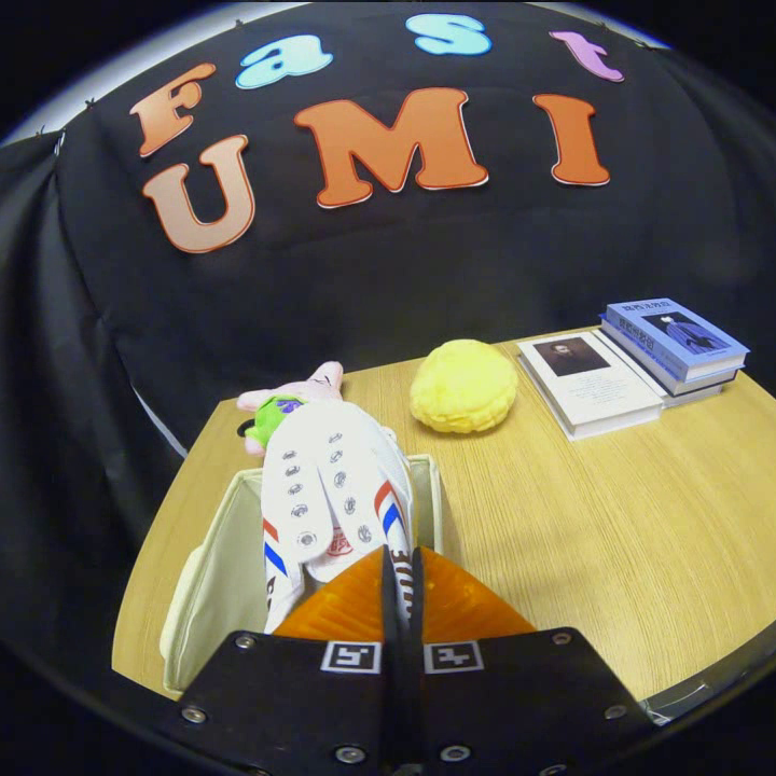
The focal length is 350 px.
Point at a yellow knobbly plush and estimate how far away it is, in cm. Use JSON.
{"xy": [463, 380], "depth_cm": 46.3}
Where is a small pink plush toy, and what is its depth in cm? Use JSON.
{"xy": [272, 402], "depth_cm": 49.9}
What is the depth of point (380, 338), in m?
0.80
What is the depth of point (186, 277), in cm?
67.4
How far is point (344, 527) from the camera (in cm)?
14.7
